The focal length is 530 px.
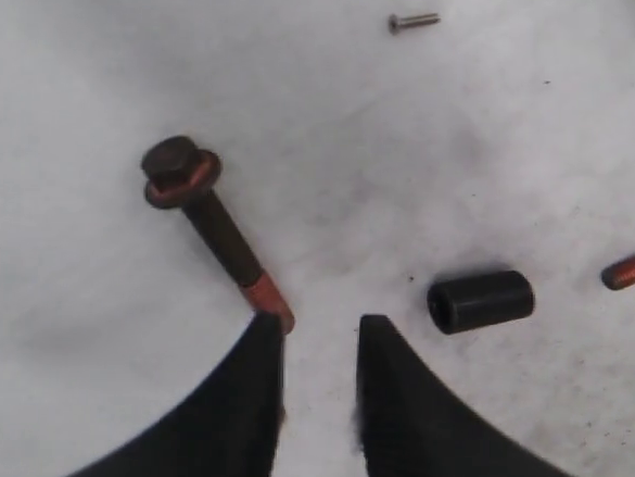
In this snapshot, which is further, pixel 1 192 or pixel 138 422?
pixel 138 422

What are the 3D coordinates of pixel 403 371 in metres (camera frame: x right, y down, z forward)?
(0.014, 0.022, 0.091)

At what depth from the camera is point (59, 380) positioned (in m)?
0.167

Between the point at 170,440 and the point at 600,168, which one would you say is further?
the point at 600,168

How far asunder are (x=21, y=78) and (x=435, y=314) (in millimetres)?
148

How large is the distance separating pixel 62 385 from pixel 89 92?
0.092m

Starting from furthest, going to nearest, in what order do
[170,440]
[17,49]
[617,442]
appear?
1. [617,442]
2. [17,49]
3. [170,440]

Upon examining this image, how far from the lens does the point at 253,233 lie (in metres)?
0.162

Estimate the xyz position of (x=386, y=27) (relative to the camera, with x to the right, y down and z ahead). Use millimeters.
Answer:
(19, -57, 143)

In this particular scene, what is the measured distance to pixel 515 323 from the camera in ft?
0.727

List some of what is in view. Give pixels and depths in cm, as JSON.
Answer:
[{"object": "tiny screw", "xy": [414, 22], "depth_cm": 14.3}, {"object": "loose bolt", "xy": [213, 233], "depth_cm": 14.4}, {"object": "black sleeve", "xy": [481, 300], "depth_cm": 18.7}]

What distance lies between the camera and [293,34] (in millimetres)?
136

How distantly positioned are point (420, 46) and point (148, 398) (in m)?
0.140

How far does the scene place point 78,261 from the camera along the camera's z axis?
0.488 feet

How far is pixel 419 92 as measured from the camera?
6.13 inches

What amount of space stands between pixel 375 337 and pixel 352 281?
0.080 m

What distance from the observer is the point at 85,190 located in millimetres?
140

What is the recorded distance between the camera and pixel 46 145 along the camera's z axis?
13.1cm
